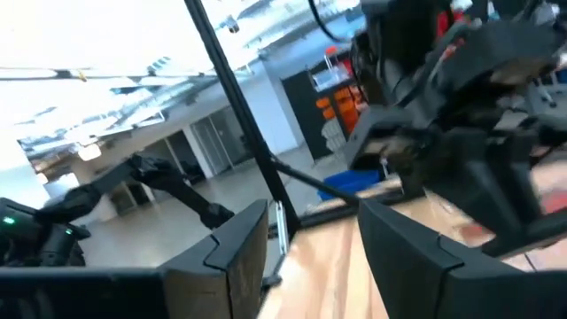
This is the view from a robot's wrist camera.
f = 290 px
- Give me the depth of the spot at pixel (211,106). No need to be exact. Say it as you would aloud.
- Five thousand five hundred thirteen millimetres
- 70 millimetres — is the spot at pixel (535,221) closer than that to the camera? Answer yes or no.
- No
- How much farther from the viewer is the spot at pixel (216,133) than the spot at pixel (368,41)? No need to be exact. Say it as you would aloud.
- Five thousand three hundred forty-four millimetres
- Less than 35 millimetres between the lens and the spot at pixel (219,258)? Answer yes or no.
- No
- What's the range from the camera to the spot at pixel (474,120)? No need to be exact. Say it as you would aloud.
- Two hundred eighteen millimetres
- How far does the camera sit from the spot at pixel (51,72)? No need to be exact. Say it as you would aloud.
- Three thousand five hundred ninety-three millimetres
